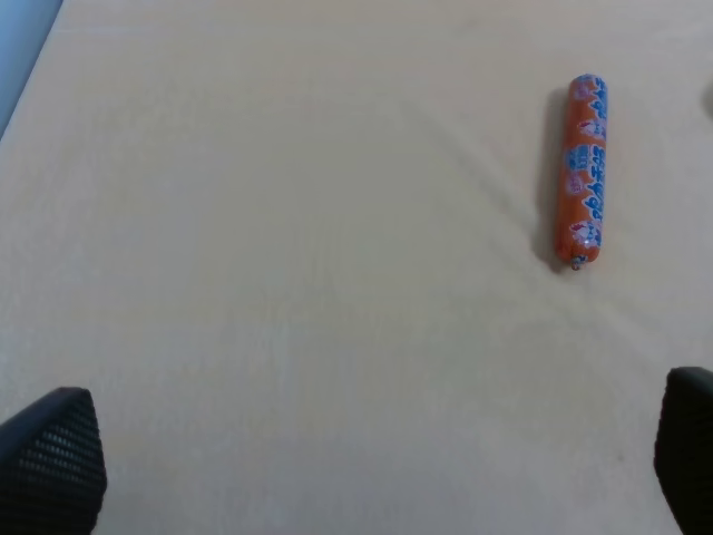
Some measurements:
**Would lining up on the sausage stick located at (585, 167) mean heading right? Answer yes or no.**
Yes.

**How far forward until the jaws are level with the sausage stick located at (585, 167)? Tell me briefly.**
Roughly 32.5 cm ahead of the tips.

